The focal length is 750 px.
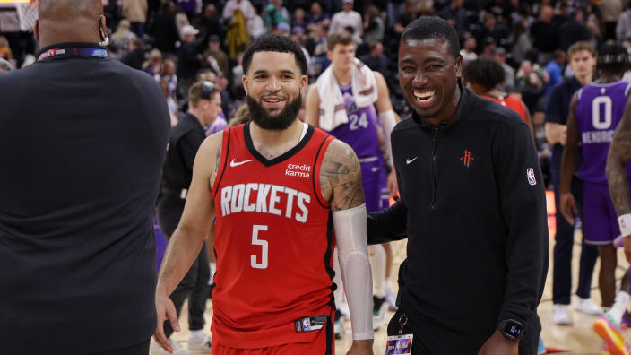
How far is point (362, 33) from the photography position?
17798 mm

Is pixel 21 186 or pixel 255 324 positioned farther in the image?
pixel 255 324

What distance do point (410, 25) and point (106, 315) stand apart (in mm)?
1520

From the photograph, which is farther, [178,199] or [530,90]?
[530,90]

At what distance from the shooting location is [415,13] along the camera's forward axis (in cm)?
1722

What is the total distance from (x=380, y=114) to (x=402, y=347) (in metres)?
3.86

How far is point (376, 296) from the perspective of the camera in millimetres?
6487

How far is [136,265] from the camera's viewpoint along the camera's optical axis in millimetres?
2434

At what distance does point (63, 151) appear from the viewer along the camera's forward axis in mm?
2304

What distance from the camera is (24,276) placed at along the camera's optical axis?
7.44 ft

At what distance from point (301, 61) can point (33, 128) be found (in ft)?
4.15

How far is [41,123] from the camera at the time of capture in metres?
2.29

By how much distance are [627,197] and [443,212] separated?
200 cm

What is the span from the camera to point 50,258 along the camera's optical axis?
2.28m

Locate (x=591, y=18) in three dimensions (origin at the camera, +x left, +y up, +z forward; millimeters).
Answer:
(-6890, 3977, 18682)

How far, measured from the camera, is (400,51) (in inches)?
111

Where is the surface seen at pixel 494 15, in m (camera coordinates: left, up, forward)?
(-4.54, 4.11, 19.00)

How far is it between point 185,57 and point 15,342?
13.9 meters

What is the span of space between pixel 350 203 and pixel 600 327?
292 centimetres

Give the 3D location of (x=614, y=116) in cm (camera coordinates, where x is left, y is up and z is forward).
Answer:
(-237, 48, 592)

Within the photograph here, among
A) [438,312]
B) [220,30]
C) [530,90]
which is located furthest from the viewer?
[220,30]

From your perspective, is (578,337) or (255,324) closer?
(255,324)

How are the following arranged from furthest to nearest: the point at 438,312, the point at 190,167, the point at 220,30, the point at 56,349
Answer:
the point at 220,30 > the point at 190,167 > the point at 438,312 > the point at 56,349
